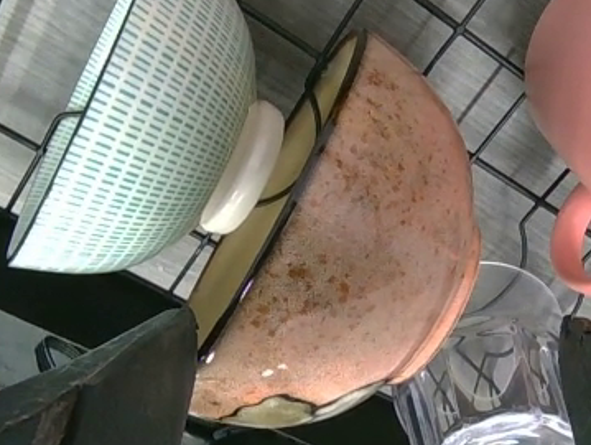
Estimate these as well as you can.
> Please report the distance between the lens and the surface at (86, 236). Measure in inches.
7.0
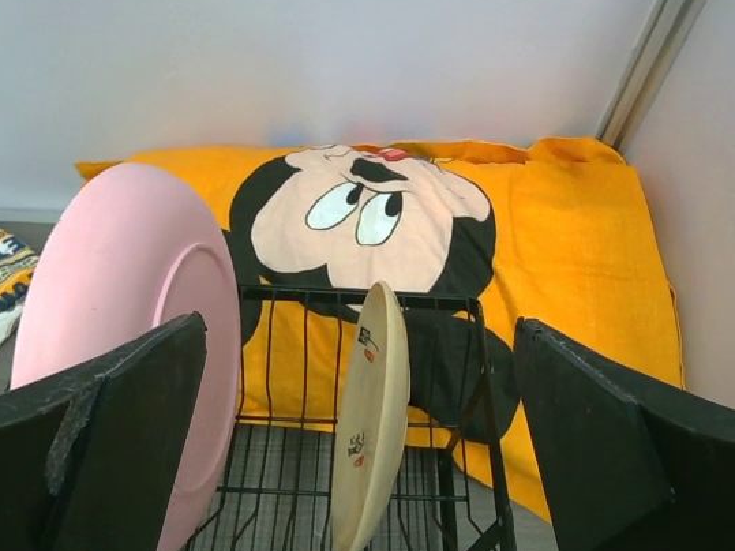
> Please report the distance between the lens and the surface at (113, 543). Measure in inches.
3.9
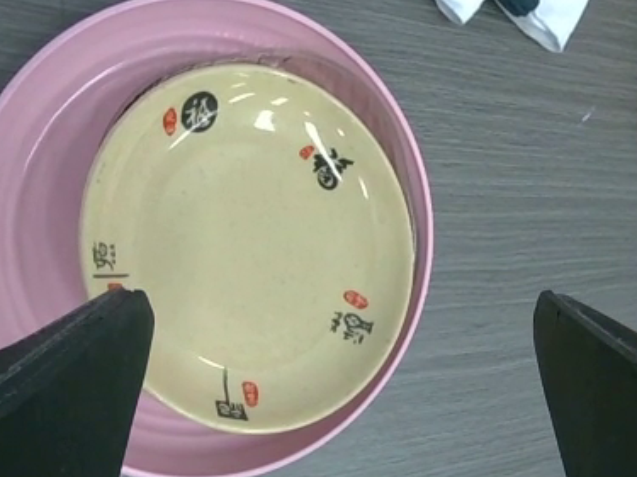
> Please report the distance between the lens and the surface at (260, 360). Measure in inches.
11.2
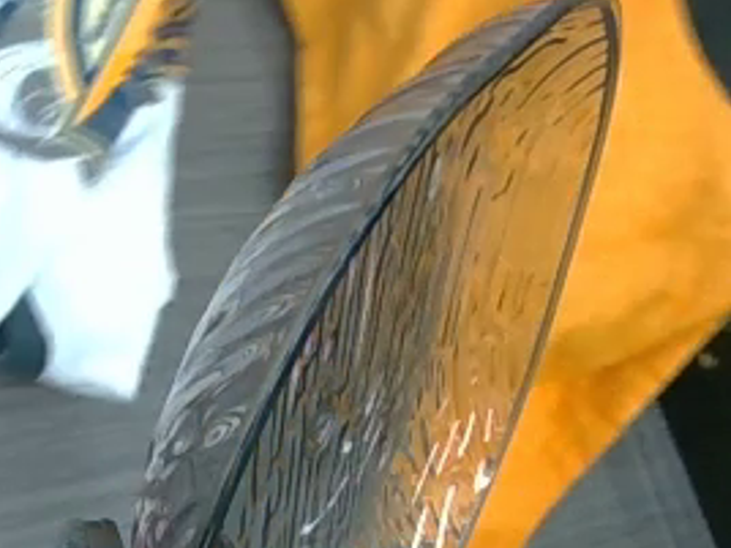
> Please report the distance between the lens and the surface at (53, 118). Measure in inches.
17.1
